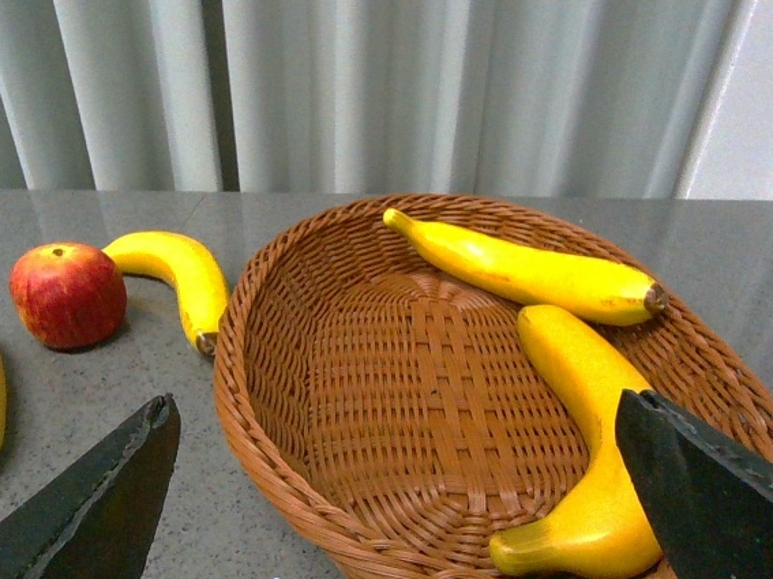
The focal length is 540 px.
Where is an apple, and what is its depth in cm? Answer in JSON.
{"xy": [68, 294], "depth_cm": 35.0}
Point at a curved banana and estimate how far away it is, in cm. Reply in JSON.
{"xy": [596, 536], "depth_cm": 20.1}
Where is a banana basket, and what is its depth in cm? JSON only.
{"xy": [386, 410], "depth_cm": 30.7}
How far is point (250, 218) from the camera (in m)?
0.57
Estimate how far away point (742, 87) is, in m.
0.56
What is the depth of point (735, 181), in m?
0.61
